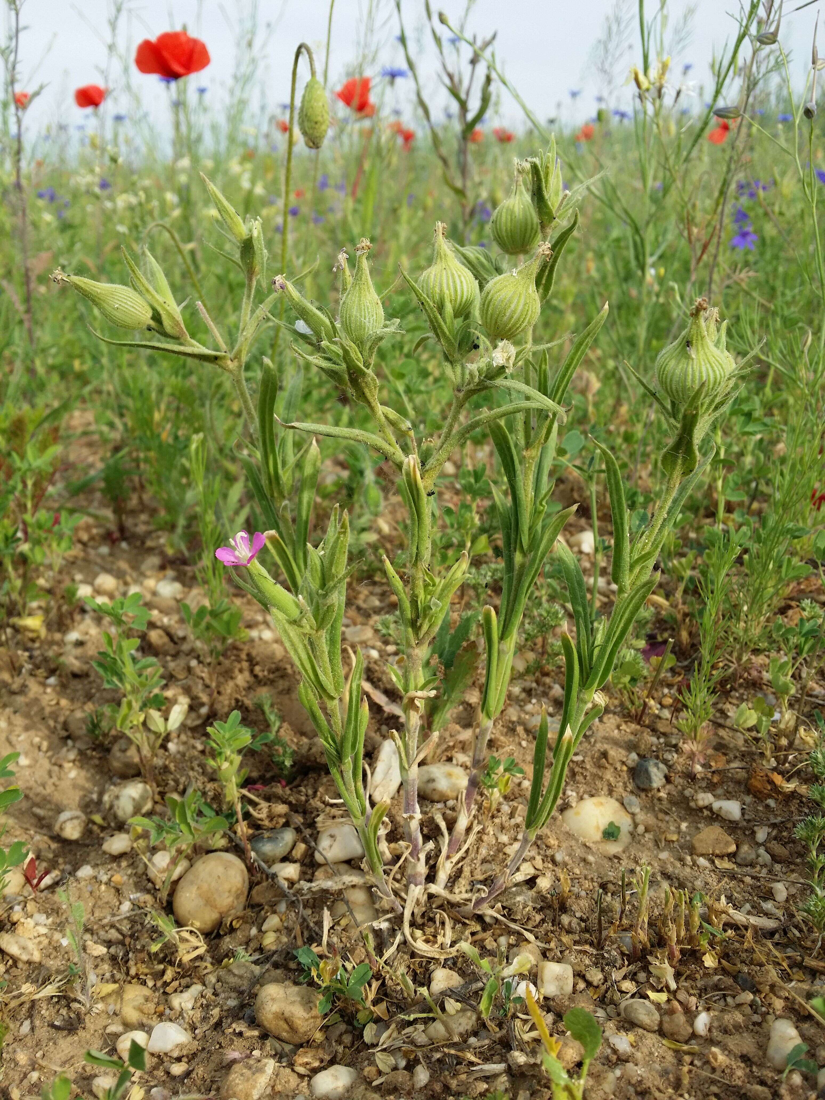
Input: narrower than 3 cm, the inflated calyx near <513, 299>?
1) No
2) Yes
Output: 2) Yes
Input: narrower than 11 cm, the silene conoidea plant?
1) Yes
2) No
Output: 2) No
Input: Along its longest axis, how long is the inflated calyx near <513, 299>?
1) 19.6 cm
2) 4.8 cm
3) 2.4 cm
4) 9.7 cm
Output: 3) 2.4 cm
